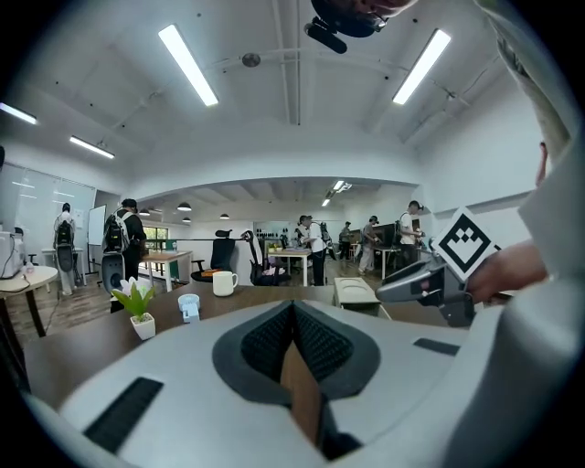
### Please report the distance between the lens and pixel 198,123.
92.1 inches

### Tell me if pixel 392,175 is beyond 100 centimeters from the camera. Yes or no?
yes

